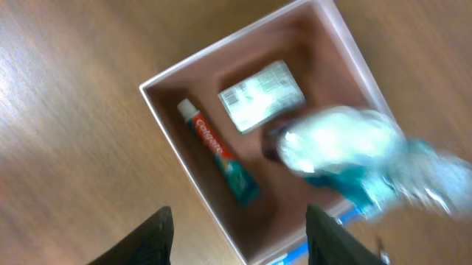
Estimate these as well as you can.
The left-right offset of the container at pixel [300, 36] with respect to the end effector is 3.2 in right.
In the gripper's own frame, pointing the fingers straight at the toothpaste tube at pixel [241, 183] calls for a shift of 0.3 in right and 4.2 in down.
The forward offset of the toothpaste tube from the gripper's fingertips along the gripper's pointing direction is 6.5 in.
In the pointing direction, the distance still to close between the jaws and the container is 9.7 in.
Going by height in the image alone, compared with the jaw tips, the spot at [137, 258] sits lower.
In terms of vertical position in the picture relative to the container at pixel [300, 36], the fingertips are further down.
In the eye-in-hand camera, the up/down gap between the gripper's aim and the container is 2.2 in up.
